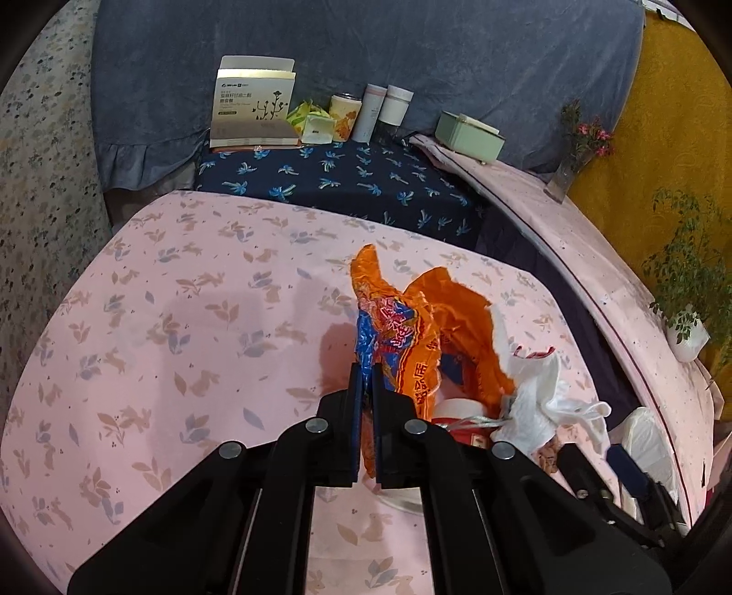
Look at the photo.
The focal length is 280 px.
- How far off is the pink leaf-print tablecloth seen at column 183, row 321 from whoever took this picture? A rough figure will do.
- 210 millimeters
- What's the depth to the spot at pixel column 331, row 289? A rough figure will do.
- 276 millimeters
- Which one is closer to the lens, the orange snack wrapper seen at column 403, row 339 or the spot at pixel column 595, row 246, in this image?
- The orange snack wrapper seen at column 403, row 339
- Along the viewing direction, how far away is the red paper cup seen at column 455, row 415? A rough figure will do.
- 170 millimeters
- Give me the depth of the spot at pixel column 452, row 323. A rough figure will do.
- 210 millimeters
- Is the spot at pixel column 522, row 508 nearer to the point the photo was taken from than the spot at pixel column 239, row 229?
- Yes
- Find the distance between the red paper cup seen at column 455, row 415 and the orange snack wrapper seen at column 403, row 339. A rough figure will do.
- 77 millimeters
